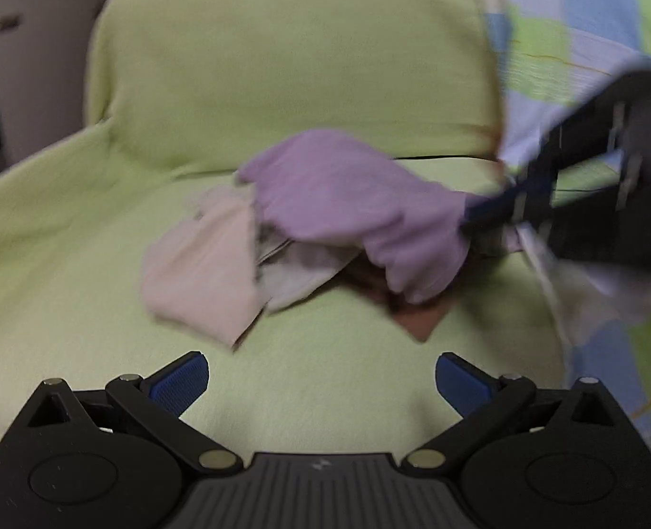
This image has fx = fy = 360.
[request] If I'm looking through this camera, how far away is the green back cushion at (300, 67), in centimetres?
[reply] 50.6 cm
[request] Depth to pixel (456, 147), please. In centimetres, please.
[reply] 49.6 cm
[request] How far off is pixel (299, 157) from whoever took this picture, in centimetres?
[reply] 34.7 cm
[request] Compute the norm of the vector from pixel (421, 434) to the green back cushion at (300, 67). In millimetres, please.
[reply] 531 mm
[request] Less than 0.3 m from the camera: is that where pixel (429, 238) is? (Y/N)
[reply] Y
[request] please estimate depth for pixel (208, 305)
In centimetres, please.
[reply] 26.2 cm
